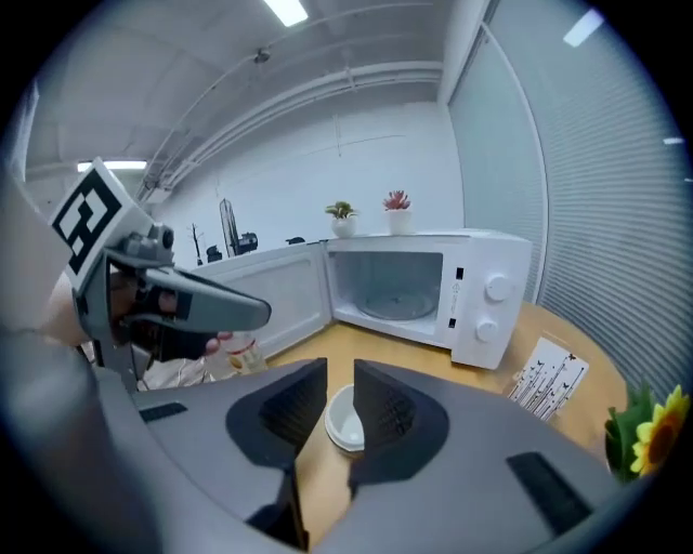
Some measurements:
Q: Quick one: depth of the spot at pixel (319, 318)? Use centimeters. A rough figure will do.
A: 45 cm
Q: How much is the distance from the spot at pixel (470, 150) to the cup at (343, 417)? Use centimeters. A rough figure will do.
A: 203 cm
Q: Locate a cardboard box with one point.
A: not visible
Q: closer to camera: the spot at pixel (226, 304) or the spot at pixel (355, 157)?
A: the spot at pixel (226, 304)
